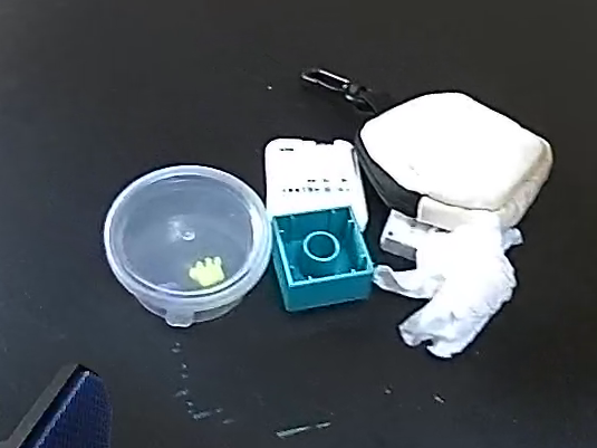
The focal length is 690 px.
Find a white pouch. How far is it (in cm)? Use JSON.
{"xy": [459, 162], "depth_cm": 27.8}
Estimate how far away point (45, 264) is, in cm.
24.1
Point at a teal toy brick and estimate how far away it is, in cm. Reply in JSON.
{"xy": [323, 259], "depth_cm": 24.2}
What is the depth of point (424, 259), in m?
0.252
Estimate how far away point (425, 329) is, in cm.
24.5
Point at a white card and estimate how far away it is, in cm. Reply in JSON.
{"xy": [311, 181], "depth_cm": 28.2}
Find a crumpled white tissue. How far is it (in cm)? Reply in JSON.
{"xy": [459, 293], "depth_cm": 24.5}
